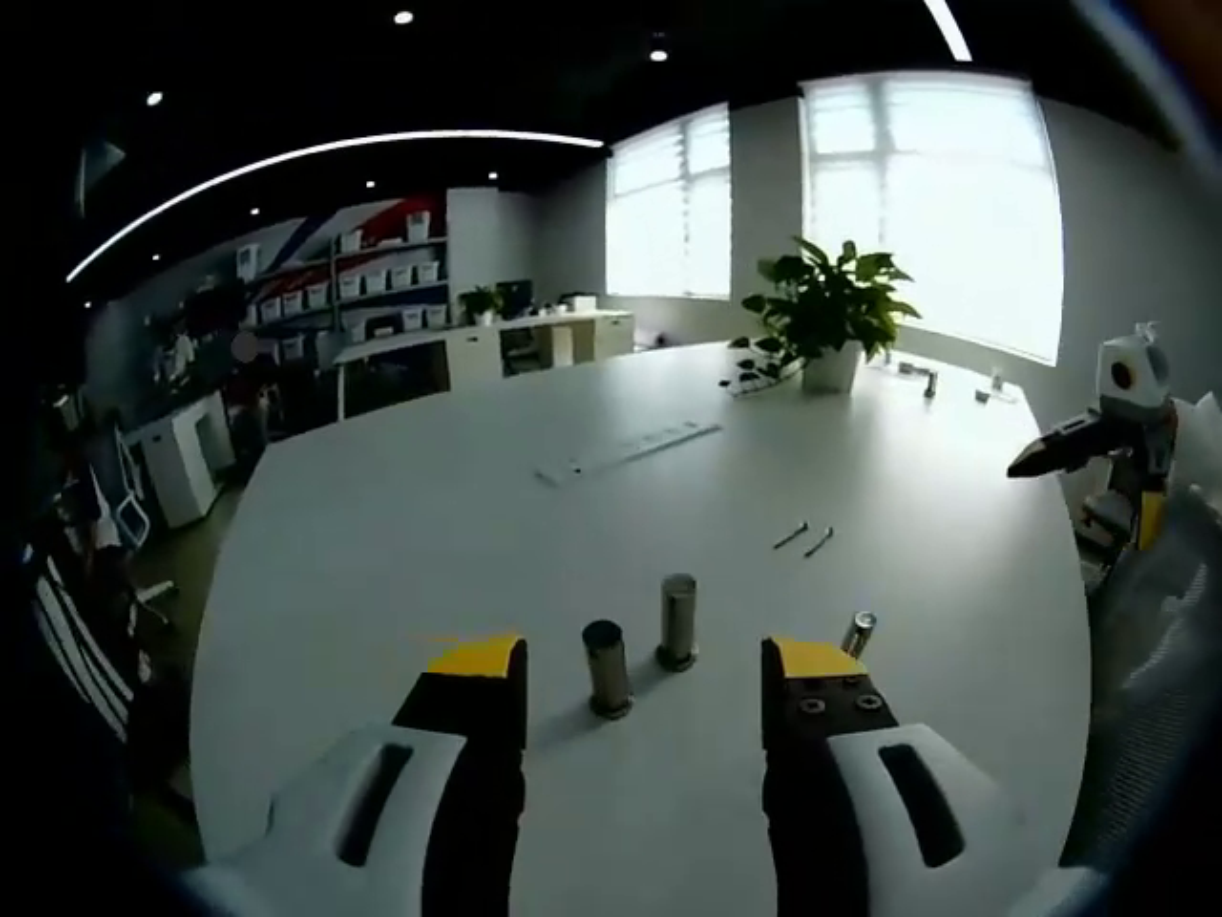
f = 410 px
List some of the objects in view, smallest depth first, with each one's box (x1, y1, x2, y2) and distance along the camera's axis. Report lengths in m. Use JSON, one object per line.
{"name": "metal cylinder", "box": [840, 611, 876, 659], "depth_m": 0.174}
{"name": "metal cylinder", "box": [582, 619, 634, 718], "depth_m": 0.176}
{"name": "metal cylinder", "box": [655, 573, 697, 672], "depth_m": 0.225}
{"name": "green potted plant", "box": [729, 239, 920, 392], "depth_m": 0.764}
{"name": "white cabinet", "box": [445, 327, 502, 390], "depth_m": 2.662}
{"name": "green potted plant", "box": [458, 287, 504, 325], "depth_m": 2.958}
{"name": "white storage bin", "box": [306, 281, 328, 309], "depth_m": 3.401}
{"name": "white storage bin", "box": [340, 229, 363, 254], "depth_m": 3.444}
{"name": "white storage bin", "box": [340, 273, 361, 300], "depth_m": 3.587}
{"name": "white storage bin", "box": [365, 269, 388, 294], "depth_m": 3.765}
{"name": "white storage bin", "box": [407, 210, 432, 243], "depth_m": 3.793}
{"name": "white storage bin", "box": [416, 260, 439, 285], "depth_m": 4.147}

